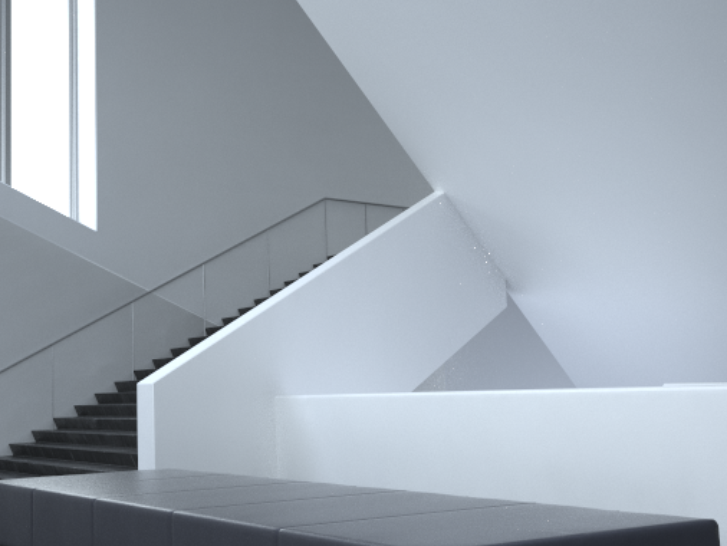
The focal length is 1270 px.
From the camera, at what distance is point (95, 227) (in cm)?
2000

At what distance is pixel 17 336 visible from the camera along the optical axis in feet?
61.6

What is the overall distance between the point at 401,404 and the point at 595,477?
8.57ft

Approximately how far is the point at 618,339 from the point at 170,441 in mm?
7375

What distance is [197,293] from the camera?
70.2 feet

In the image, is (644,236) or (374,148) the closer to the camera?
(644,236)

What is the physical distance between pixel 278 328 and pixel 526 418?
4.43 m

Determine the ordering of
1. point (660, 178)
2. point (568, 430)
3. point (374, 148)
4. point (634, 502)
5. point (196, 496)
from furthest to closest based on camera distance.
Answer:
point (374, 148) > point (660, 178) > point (568, 430) > point (634, 502) > point (196, 496)

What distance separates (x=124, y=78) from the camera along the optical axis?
812 inches

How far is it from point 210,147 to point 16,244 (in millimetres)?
4287

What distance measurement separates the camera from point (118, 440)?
1585 cm

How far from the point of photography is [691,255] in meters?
13.7

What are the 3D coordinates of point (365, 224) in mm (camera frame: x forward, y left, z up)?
(24670, -41, 937)

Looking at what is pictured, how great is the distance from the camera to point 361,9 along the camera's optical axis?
46.1 feet

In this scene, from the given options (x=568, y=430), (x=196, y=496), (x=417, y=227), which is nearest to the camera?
(x=196, y=496)

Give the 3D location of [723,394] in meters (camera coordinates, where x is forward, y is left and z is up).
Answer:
(8.38, -2.34, -0.79)

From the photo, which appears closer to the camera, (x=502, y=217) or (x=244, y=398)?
(x=244, y=398)

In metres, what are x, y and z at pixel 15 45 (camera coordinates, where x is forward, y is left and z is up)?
(19.84, 5.48, 3.58)

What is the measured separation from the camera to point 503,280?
18343 millimetres

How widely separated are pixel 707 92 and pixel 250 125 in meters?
12.8

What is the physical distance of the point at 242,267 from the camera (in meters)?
22.2

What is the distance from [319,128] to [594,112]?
11.9 meters

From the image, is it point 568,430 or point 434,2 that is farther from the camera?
point 434,2
